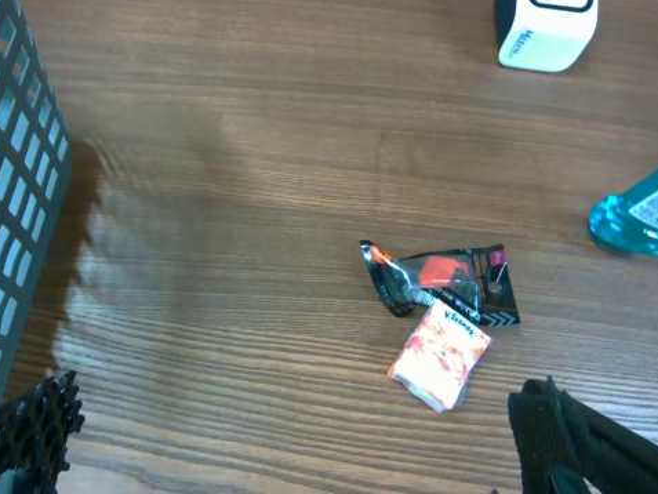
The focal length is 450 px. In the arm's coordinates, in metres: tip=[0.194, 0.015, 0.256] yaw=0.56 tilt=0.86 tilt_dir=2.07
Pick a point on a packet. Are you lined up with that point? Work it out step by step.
Packet: pixel (460, 278)
Spot straight below the gripper: (267, 429)
Offset right in the image ≈ 0.161 m
Offset up in the image ≈ 0.121 m
Image right, in the arm's axes = (cos(yaw), sin(yaw)) = (cos(0.56), sin(0.56)) = (0.847, 0.531)
Image up, in the arm's axes = (-sin(yaw), cos(yaw)) = (-0.531, 0.847)
Move = offset right × image right + offset up × image up = 0.161 × (0.847, 0.531) + 0.121 × (-0.531, 0.847) = (0.072, 0.188) m
Target = tip + move = (0.194, 0.015) + (0.072, 0.188) = (0.266, 0.203) m
Length of the move = √(0.072² + 0.188²) = 0.201 m
Lined up (within 0.02 m)? 0.201 ≥ 0.02, so no
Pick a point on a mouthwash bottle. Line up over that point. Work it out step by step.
Mouthwash bottle: pixel (646, 218)
Spot straight below the gripper: (267, 429)
Offset right in the image ≈ 0.316 m
Offset up in the image ≈ 0.167 m
Image right, in the arm's axes = (cos(yaw), sin(yaw)) = (cos(0.56), sin(0.56)) = (0.847, 0.531)
Image up, in the arm's axes = (-sin(yaw), cos(yaw)) = (-0.531, 0.847)
Move = offset right × image right + offset up × image up = 0.316 × (0.847, 0.531) + 0.167 × (-0.531, 0.847) = (0.179, 0.309) m
Target = tip + move = (0.194, 0.015) + (0.179, 0.309) = (0.373, 0.324) m
Length of the move = √(0.179² + 0.309²) = 0.357 m
Already lined up (within 0.02 m)? 0.357 ≥ 0.02, so no
